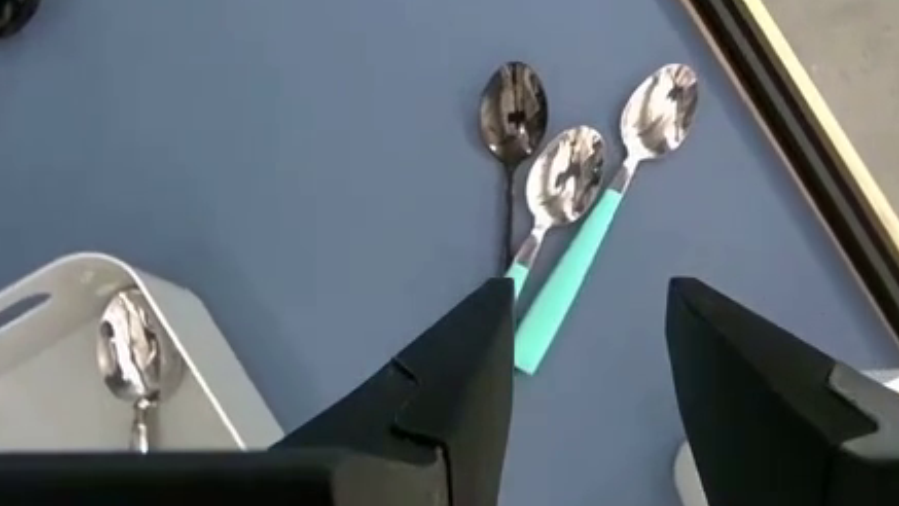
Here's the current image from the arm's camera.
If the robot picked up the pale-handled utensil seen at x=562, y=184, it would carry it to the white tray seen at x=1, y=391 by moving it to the left in the frame.
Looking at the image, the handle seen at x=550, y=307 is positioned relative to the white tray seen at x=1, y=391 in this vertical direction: up.
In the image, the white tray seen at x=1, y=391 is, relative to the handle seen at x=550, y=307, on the left.
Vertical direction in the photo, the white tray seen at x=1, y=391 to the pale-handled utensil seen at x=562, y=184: up.
